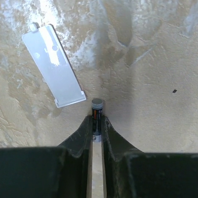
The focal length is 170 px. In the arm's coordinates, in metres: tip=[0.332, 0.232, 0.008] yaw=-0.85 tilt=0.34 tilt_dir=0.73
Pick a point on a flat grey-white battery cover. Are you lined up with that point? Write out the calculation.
Flat grey-white battery cover: pixel (53, 66)
Spot straight below the gripper: (97, 119)
Gap right in the image ≈ -0.032 m
Gap up in the image ≈ 0.051 m
Image right, in the arm's axes = (cos(yaw), sin(yaw)) = (cos(-0.85), sin(-0.85)) = (0.660, -0.751)
Image up, in the arm's axes = (-sin(yaw), cos(yaw)) = (0.751, 0.660)
Move = gap right × image right + gap up × image up = -0.032 × (0.660, -0.751) + 0.051 × (0.751, 0.660) = (0.017, 0.058) m
New position = tip + move = (0.332, 0.232) + (0.017, 0.058) = (0.349, 0.290) m
Distance to move = √(0.017² + 0.058²) = 0.060 m
Lined up (within 0.02 m)? 0.060 ≥ 0.02, so no
